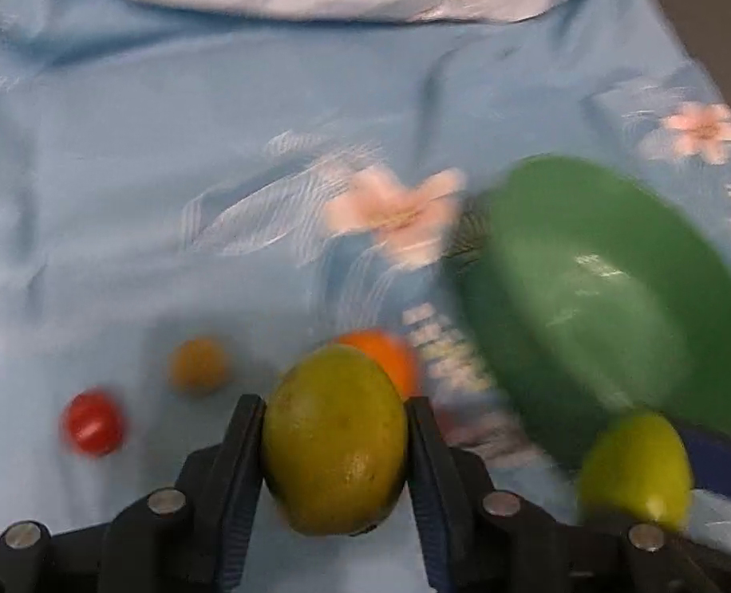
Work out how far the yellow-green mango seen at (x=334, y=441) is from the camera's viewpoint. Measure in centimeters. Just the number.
9.9
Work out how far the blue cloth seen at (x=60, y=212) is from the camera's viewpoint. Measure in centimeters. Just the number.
24.4
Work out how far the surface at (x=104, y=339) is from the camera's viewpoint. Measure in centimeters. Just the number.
22.1
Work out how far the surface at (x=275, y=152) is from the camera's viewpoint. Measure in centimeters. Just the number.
33.7
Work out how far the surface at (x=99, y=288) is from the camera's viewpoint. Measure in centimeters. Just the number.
22.3
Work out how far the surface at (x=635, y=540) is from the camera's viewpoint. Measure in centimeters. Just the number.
6.9
